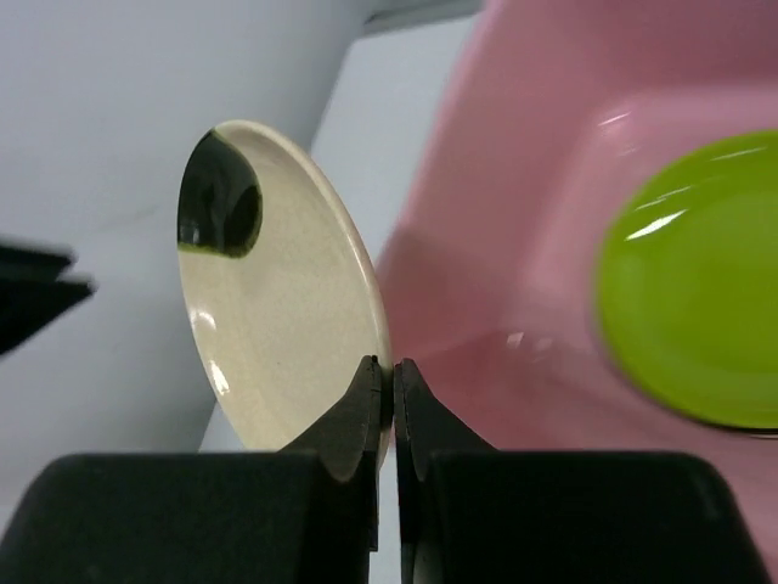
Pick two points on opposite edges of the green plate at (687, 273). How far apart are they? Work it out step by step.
Real span ≈ 16.5 cm
Edge pixels: (687, 156), (687, 414)
Apparent span = 414 - 156 = 258 px
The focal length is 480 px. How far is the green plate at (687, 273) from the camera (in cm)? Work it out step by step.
Depth = focal length × real span / apparent span = 480 × 16.5 / 258 = 30.7 cm
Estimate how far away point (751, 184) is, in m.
0.281
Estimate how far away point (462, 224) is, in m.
0.336
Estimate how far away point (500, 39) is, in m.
0.307
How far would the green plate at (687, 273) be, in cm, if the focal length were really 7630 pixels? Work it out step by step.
Depth = focal length × real span / apparent span = 7630 × 16.5 / 258 = 488.0 cm
